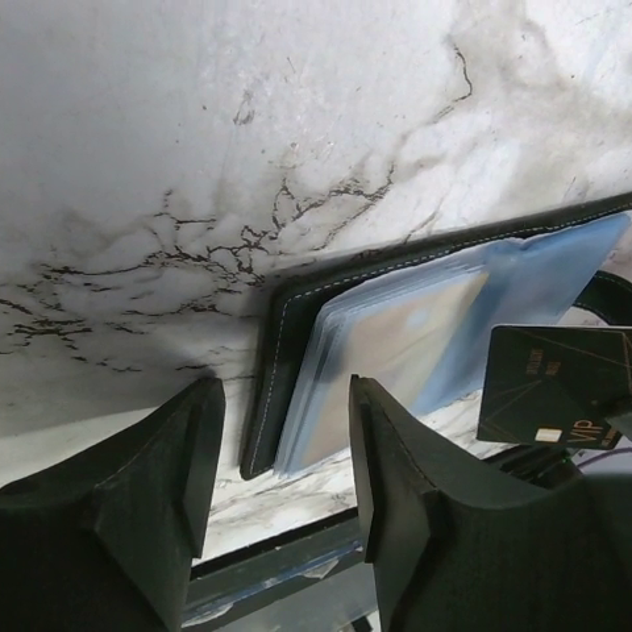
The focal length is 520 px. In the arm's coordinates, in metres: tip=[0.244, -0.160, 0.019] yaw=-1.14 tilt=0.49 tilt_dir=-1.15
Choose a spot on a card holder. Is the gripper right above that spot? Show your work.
Card holder: pixel (296, 303)
Where the gripper would land: (277, 379)
Error right in the image ≈ 0.006 m
Error up in the image ≈ 0.030 m
Image right, in the arm's axes = (cos(yaw), sin(yaw)) = (cos(-1.14), sin(-1.14)) = (0.418, -0.909)
Image up, in the arm's axes = (-sin(yaw), cos(yaw)) = (0.909, 0.418)
Move = error right · image right + error up · image up = 0.006 · (0.418, -0.909) + 0.030 · (0.909, 0.418) = (0.030, 0.007) m
New position = tip + move = (0.244, -0.160) + (0.030, 0.007) = (0.274, -0.153) m
Distance to move = √(0.030² + 0.007²) = 0.031 m
Lined up (within 0.02 m)? 0.031 ≥ 0.02, so no
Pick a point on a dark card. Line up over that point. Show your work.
Dark card: pixel (554, 378)
Where the gripper would land: (277, 379)
Error right in the image ≈ 0.089 m
Error up in the image ≈ -0.021 m
Image right, in the arm's axes = (cos(yaw), sin(yaw)) = (cos(-1.14), sin(-1.14)) = (0.418, -0.909)
Image up, in the arm's axes = (-sin(yaw), cos(yaw)) = (0.909, 0.418)
Move = error right · image right + error up · image up = 0.089 · (0.418, -0.909) + (-0.021) · (0.909, 0.418) = (0.018, -0.090) m
New position = tip + move = (0.244, -0.160) + (0.018, -0.090) = (0.262, -0.250) m
Distance to move = √(0.018² + (-0.090)²) = 0.092 m
Lined up before moving (within 0.02 m)? 0.092 ≥ 0.02, so no
